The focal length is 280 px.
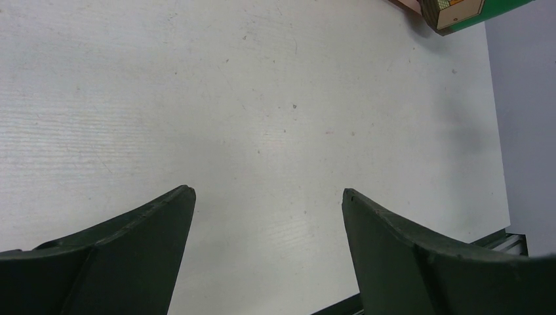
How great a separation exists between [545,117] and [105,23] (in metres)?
0.79

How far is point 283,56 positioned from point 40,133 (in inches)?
8.87

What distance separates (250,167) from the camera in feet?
0.90

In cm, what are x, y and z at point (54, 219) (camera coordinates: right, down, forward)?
(-14.9, 3.9, 18.8)

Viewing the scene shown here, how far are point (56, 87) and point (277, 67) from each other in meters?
0.19

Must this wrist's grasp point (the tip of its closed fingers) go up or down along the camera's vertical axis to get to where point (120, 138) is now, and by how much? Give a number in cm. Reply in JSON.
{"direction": "up", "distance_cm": 3.4}

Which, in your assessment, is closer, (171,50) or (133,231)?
(133,231)

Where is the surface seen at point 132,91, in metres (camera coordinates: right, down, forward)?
(-0.113, -0.055, 0.221)

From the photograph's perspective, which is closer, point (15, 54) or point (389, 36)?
point (15, 54)

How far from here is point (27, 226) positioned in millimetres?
180

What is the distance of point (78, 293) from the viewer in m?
0.06

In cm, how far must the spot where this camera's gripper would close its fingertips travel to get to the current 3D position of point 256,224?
13.0

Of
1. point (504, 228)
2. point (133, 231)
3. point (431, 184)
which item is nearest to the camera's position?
point (133, 231)

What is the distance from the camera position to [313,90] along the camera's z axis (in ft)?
1.07

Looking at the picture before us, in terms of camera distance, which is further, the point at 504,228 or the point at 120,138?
the point at 504,228

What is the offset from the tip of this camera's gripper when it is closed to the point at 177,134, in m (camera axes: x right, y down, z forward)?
(-0.078, -0.039, 0.088)

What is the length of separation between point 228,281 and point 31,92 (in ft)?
0.67

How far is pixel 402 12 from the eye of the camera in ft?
1.47

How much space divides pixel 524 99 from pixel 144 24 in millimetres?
752

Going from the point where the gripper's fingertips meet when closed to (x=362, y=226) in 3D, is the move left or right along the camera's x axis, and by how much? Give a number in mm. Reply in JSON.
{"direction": "right", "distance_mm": 40}

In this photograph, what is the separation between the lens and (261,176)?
0.28m

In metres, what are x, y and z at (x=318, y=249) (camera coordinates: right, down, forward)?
(0.047, 0.097, 0.311)

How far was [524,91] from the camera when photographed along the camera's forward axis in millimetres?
609

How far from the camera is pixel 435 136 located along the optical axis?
18.49 inches

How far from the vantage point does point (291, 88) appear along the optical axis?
12.18 inches

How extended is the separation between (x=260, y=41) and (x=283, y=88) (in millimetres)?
53

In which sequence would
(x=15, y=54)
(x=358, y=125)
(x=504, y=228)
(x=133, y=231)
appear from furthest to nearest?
(x=504, y=228) > (x=358, y=125) > (x=15, y=54) > (x=133, y=231)
